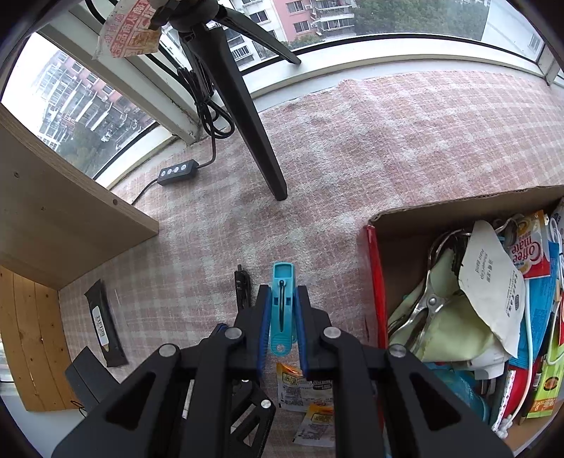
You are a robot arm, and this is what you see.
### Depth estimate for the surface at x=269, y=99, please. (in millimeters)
234 mm

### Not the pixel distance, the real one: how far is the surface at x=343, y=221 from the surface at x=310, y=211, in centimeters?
3.2 cm

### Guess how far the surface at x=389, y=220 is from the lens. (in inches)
4.2 in

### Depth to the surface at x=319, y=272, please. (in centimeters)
18.6 cm

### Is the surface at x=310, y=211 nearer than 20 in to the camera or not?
yes

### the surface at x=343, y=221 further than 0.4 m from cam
no

